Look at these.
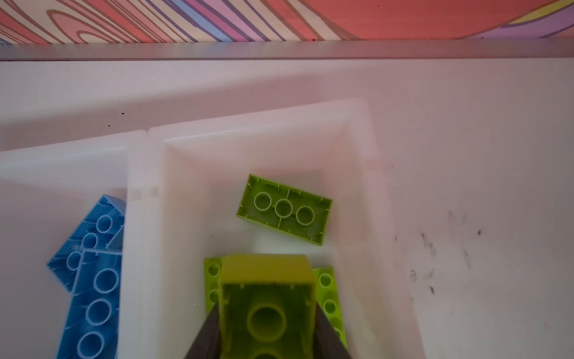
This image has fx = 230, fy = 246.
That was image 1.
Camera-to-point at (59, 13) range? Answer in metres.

0.224

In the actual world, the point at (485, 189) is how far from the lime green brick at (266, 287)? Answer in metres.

0.202

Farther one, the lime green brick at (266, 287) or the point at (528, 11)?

point at (528, 11)

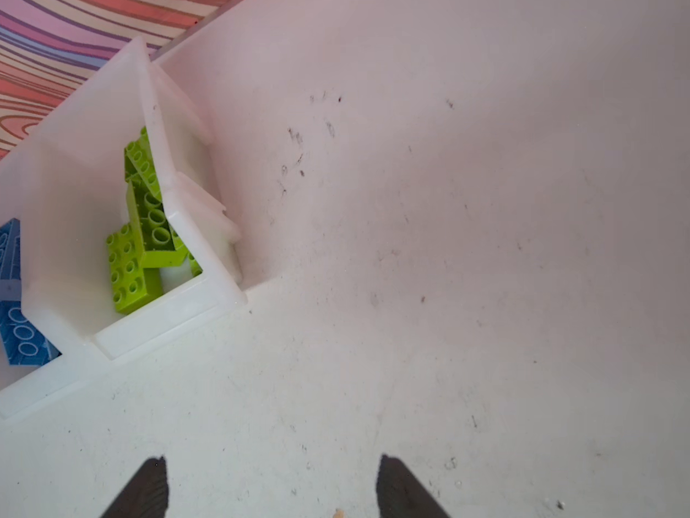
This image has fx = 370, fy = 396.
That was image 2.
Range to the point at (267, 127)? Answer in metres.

0.279

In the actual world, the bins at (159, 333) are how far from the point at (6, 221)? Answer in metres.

0.218

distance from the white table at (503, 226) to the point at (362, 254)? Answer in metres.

0.074

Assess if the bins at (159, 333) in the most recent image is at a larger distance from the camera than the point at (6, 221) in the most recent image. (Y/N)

N.

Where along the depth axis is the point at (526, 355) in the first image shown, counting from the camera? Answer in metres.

0.167

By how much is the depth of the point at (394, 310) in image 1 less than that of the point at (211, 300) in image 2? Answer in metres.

0.109

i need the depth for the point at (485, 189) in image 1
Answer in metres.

0.196

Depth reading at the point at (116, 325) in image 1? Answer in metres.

0.121

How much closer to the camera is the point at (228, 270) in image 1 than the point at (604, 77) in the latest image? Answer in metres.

0.144

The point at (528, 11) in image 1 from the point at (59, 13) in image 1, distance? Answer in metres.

0.464

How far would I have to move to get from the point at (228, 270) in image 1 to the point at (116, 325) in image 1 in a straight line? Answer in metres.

0.103

